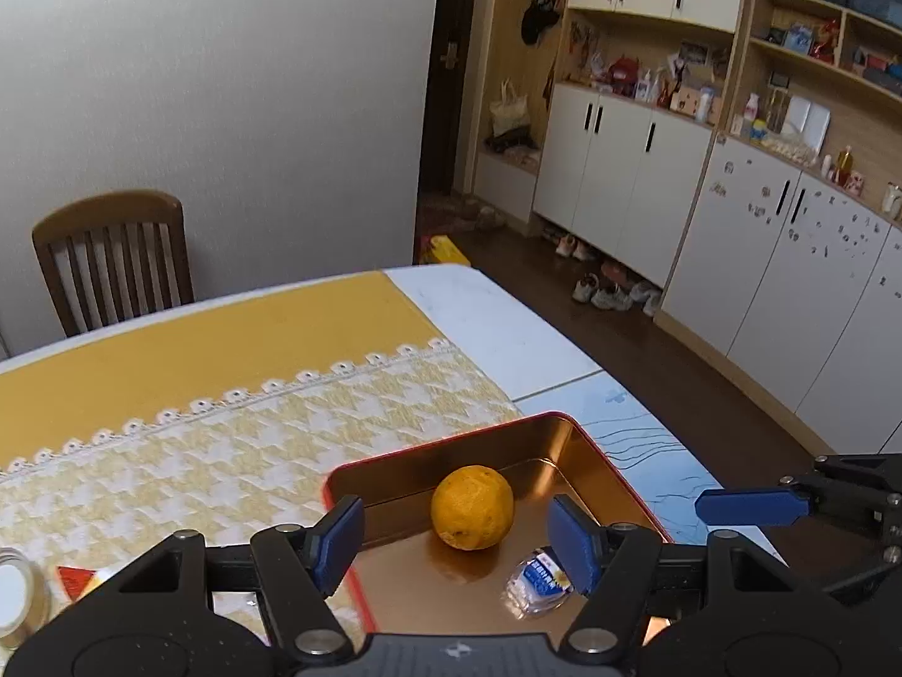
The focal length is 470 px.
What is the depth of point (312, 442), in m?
0.368
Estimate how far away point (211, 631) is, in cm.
5.6
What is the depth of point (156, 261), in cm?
86.9
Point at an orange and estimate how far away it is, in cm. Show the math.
Location: (474, 499)
Endpoints: (472, 465), (472, 549)
Span in the image = 549 - 465 = 84 px
Real span ≈ 5.3 cm
Depth = focal length × real span / span in the image = 470 × 5.3 / 84 = 29.7 cm
